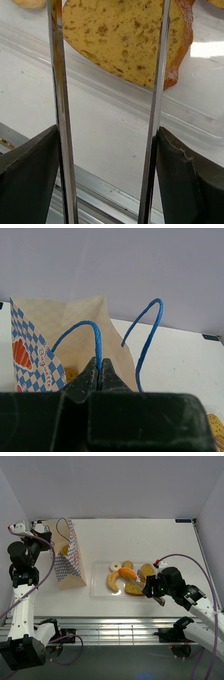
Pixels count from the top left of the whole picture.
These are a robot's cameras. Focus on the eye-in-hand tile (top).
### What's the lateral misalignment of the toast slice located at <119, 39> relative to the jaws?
0.6 cm to the right

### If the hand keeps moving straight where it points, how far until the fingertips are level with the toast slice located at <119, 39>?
10.4 cm

